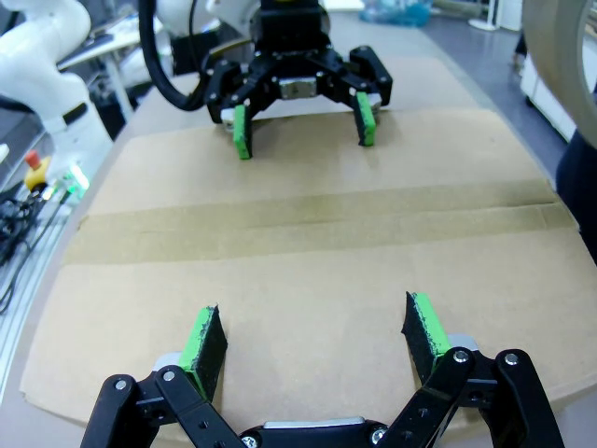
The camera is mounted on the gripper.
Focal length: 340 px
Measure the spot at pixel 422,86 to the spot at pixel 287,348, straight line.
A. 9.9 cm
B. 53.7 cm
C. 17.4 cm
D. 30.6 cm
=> B.
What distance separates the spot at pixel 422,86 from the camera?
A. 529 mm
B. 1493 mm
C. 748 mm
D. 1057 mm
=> A.
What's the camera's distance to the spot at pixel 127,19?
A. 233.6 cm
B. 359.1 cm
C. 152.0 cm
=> C.
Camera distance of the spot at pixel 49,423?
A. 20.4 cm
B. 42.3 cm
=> A.
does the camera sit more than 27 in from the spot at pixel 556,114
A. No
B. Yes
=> B.
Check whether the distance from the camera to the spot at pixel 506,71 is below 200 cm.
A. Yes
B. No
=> B.
